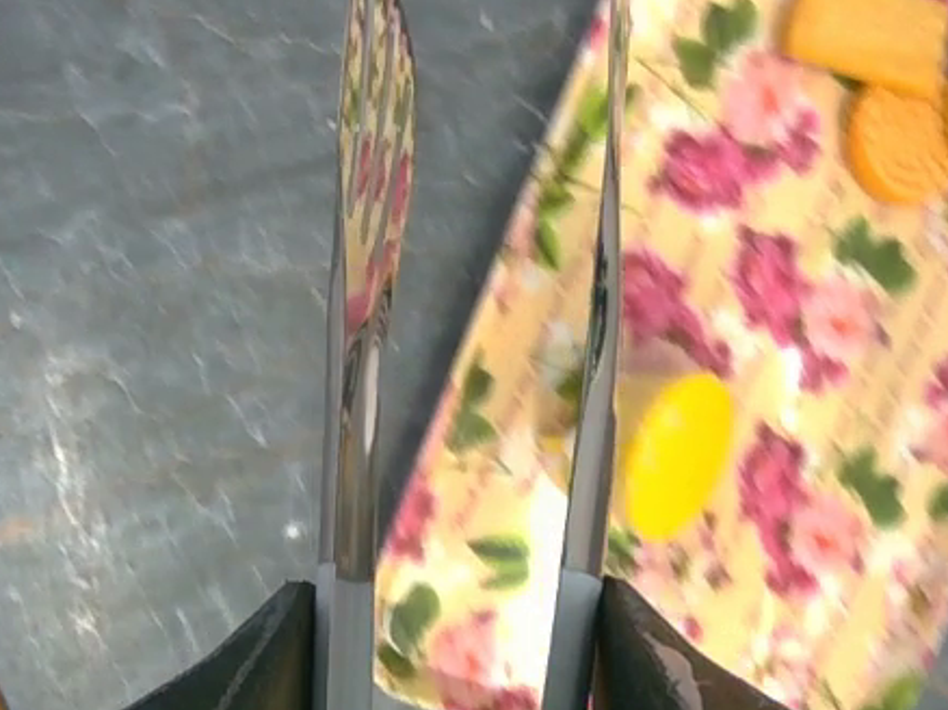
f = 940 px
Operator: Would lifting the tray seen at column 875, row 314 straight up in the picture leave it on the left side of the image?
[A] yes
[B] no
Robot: [B] no
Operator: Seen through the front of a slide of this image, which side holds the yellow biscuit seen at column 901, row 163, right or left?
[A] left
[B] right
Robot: [B] right
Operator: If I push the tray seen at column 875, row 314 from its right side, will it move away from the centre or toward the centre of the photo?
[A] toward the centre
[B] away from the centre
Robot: [A] toward the centre
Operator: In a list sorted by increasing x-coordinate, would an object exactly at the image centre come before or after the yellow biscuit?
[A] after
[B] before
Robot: [B] before
